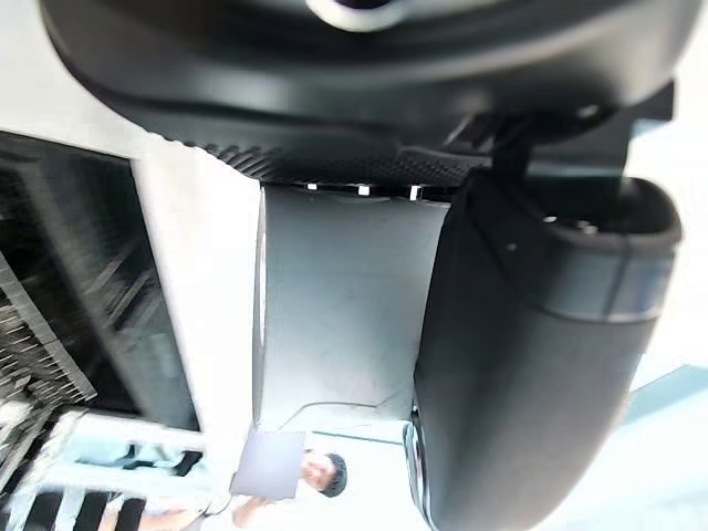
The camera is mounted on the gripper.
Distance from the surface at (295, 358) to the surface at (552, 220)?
About 6.5 centimetres.

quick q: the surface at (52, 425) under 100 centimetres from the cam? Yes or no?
Yes.

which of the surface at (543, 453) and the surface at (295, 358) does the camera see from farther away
The surface at (295, 358).

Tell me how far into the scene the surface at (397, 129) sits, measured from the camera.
About 5.0 centimetres.

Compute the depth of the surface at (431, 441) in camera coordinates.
About 7.3 centimetres.

